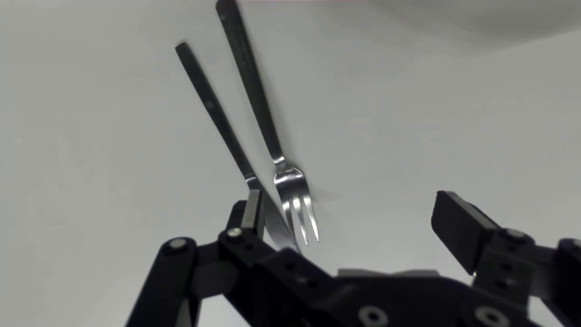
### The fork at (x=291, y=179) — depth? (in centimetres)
Roughly 24.8 centimetres from the viewpoint.

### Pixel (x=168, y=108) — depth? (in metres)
The camera is 0.249 metres from pixel (x=168, y=108).

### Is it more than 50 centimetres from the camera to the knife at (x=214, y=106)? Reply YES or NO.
NO

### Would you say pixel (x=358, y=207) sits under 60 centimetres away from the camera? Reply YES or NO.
YES

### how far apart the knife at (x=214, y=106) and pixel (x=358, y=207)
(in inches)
Around 5.5 inches, point to point.

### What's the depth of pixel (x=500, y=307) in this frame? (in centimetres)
7.2 centimetres, roughly.

